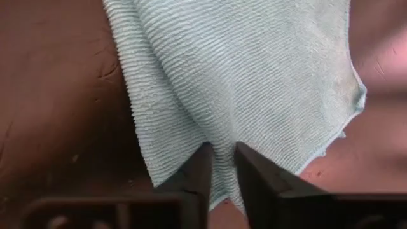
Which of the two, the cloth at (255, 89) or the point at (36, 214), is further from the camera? My answer is the cloth at (255, 89).
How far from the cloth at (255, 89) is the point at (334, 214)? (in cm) That's roughly 9.5 cm.
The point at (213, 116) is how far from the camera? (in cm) Estimated at 10.5 cm.
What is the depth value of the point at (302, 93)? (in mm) Around 147 mm.
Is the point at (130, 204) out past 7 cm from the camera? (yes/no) no
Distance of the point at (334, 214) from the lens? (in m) The point at (334, 214) sits about 0.037 m away.
